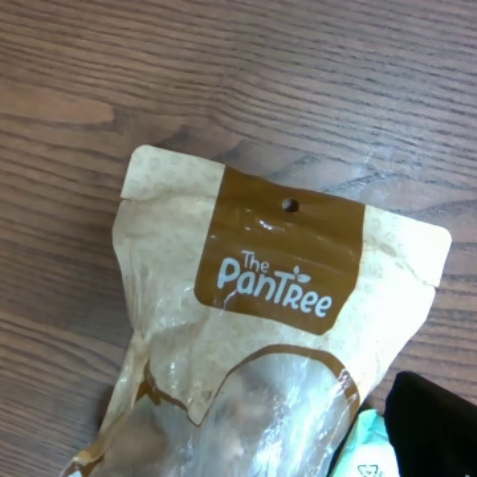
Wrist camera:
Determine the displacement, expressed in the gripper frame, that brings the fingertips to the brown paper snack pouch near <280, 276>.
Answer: 1.7 in to the right; 0.9 in down; 3.5 in forward
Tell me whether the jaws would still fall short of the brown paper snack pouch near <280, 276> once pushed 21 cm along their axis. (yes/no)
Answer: no
